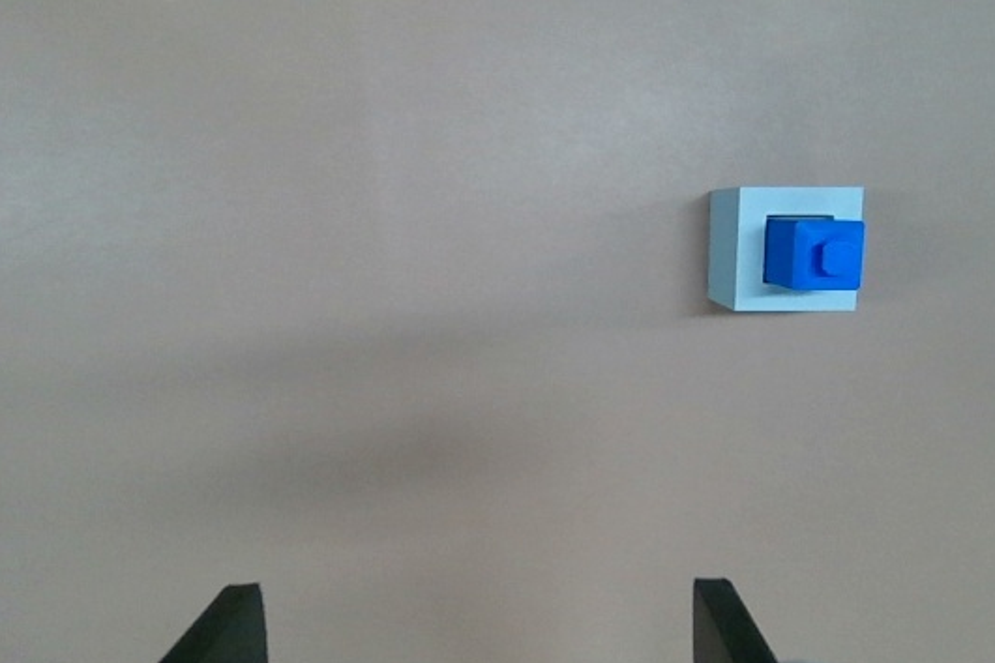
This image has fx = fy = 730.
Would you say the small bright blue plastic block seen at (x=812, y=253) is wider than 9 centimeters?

No.

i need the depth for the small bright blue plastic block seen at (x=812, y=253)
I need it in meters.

0.485 meters.

